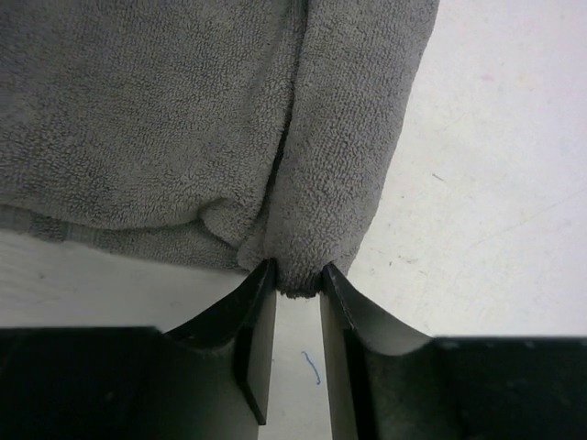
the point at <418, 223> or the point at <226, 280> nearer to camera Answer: point at <226, 280>
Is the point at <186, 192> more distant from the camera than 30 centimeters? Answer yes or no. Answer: no
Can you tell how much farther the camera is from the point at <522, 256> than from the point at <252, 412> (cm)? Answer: 19.0
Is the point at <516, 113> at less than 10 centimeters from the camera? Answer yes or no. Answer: no
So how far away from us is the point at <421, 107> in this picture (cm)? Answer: 23.0
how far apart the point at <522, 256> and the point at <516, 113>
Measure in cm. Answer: 10.9
